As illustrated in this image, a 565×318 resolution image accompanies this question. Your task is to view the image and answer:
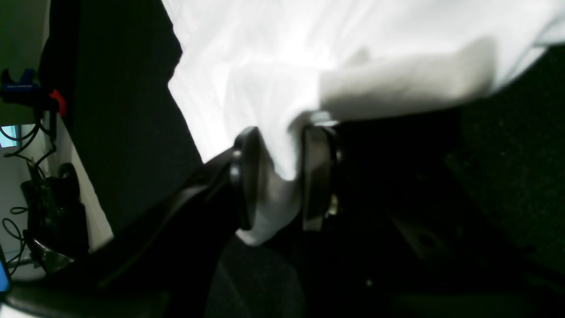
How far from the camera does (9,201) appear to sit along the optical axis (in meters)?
0.428
